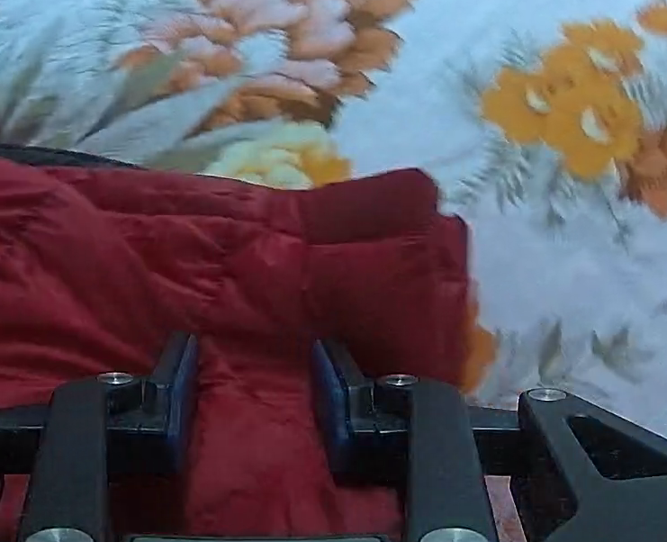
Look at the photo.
Guess how far the spot at (626,52) is from the lens. Use m. Reply in plain English. -> Relative to the camera, the spot at (626,52) sits at a depth of 0.216 metres.
Camera-wise, the spot at (151,71) or the spot at (492,216), which is closer? Reply in plain English. -> Measured from the camera, the closer of the spot at (151,71) and the spot at (492,216) is the spot at (492,216).
Quick one: the spot at (575,492) or the spot at (504,216), which is farther out from the camera? Reply in plain English. -> In this photo, of the spot at (504,216) and the spot at (575,492), the more distant one is the spot at (504,216).
